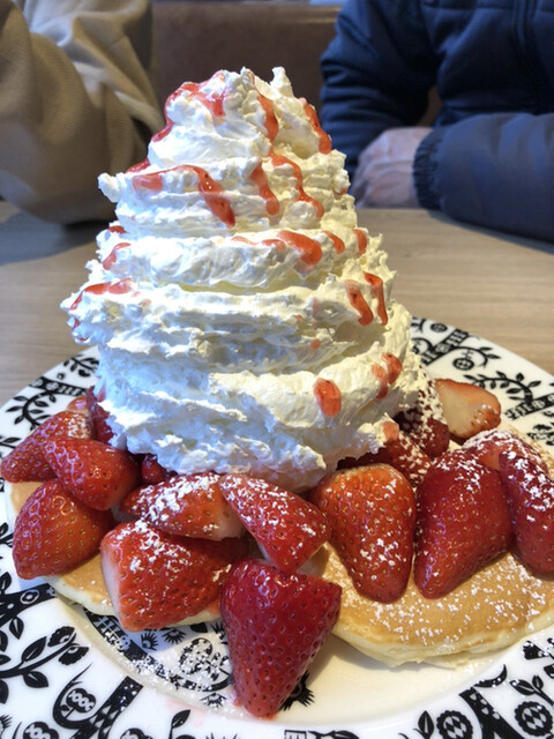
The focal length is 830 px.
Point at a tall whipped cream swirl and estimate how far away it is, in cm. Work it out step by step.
Pixel: (242, 293)
Edges: (204, 82), (281, 484)
Apparent size = √((281 − 204)² + (484 − 82)²) = 409 px
Real size ≈ 13.0 cm
Depth = focal length × real size ÷ apparent size = 830 × 13.0 ÷ 409 = 26.4 cm
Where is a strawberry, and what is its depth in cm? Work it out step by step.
Pixel: (274, 629)
Edges: (259, 716), (284, 573)
Apparent size = √((284 − 259)² + (716 − 573)²) = 145 px
Real size ≈ 4.2 cm
Depth = focal length × real size ÷ apparent size = 830 × 4.2 ÷ 145 = 24.0 cm
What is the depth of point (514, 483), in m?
0.26
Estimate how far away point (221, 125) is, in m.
0.26
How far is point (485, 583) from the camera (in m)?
0.26
